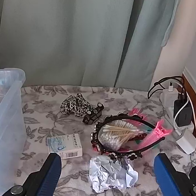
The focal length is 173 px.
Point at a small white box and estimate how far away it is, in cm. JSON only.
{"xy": [65, 146], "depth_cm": 34.6}
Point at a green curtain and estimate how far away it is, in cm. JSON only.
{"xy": [65, 3], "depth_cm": 37.6}
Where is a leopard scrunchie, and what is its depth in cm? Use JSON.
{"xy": [75, 102], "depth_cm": 43.5}
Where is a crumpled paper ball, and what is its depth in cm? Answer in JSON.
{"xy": [111, 174], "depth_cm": 27.7}
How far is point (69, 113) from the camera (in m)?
0.46
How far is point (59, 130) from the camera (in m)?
0.41
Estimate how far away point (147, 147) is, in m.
0.31
